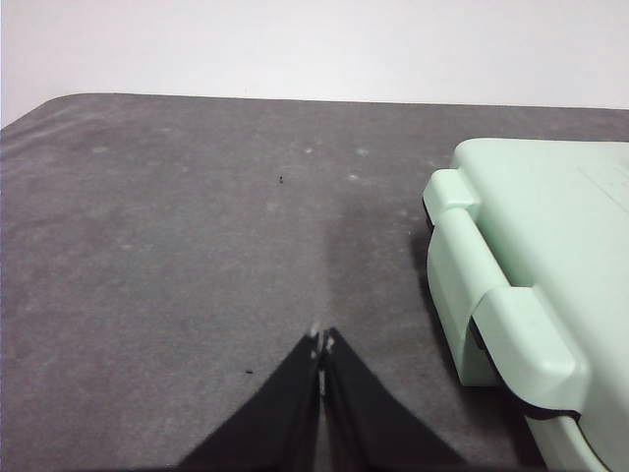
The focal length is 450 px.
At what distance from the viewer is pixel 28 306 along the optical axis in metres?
0.291

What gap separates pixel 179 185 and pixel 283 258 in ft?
0.511

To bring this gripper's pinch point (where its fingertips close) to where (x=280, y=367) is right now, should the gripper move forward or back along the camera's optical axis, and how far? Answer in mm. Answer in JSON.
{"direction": "back", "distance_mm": 26}

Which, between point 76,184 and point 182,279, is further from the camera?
point 76,184

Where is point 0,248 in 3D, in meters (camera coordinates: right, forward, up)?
(-0.244, 0.340, -0.009)

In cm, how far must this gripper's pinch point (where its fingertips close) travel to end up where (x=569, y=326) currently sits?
11.0

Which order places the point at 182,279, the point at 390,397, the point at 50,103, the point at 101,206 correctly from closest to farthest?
the point at 390,397, the point at 182,279, the point at 101,206, the point at 50,103

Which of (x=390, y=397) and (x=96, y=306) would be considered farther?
(x=96, y=306)

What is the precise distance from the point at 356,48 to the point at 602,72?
0.372 m

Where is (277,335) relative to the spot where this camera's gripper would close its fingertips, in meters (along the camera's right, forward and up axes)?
(-0.029, 0.155, -0.032)

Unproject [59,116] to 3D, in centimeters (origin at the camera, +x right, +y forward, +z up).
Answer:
(-34.0, 58.1, 15.5)

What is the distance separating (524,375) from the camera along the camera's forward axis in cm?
17.3

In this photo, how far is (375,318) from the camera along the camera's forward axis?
0.294m

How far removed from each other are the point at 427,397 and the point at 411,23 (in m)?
0.543

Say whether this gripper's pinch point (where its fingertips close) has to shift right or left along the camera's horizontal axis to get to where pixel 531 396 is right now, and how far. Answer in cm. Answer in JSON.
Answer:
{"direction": "right", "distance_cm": 7.9}

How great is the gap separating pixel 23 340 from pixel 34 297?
3.9 centimetres

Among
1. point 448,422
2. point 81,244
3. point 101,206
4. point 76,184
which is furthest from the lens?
point 76,184

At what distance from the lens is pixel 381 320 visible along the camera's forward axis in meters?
0.293

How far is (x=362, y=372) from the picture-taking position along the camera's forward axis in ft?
0.308

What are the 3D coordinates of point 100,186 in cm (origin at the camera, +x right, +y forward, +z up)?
(-21.0, 42.6, 4.8)

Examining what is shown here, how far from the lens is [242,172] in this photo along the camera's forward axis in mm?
464

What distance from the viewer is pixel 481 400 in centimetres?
24.4

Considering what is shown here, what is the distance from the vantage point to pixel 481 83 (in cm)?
67.1

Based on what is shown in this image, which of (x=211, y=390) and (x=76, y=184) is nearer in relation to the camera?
(x=211, y=390)

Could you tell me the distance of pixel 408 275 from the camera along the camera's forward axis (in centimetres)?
33.3

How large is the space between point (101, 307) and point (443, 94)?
0.570 m

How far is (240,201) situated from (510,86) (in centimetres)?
48.4
